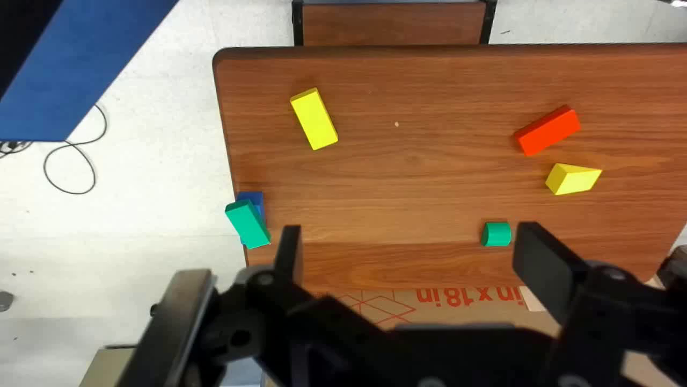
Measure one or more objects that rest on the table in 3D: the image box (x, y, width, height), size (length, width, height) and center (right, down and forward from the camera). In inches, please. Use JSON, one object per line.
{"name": "red rectangular block", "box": [515, 105, 65, 51], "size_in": [2.4, 1.2, 0.6], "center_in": [8.8, -2.8, 17.1]}
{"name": "yellow rectangular block", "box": [545, 163, 57, 32], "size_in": [1.9, 1.2, 1.0], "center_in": [10.6, -0.8, 18.4]}

